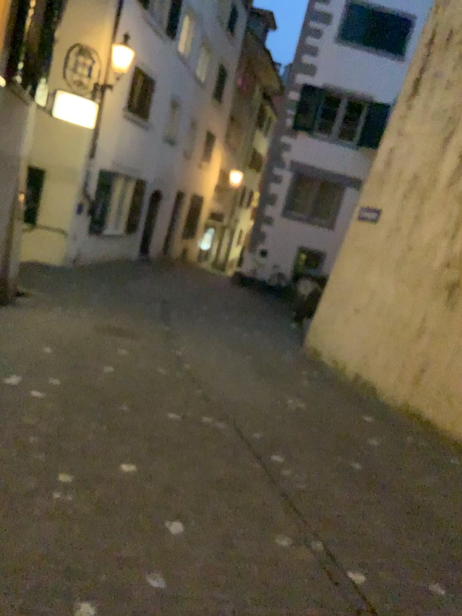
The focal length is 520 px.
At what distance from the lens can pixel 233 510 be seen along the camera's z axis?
2.96 m

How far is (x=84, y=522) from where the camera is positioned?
2.44 metres

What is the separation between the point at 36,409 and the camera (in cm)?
369

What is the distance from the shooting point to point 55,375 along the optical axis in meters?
4.60

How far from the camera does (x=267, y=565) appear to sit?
8.14 ft

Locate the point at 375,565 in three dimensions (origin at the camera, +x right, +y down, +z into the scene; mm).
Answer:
(761, 1385, 2725)

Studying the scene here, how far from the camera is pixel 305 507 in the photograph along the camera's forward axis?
3.22 m

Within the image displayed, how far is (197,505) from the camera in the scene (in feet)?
9.51

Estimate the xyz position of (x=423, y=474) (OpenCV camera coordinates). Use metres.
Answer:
(1.59, 1.42, 4.28)

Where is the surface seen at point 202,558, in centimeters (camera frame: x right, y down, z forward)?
(-13, 119, 240)

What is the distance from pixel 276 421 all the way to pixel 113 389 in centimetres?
157

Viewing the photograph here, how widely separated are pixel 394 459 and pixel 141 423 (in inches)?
86.6

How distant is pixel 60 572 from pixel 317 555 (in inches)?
51.7

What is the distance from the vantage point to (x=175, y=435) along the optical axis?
3951mm

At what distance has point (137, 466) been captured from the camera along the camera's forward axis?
3197mm
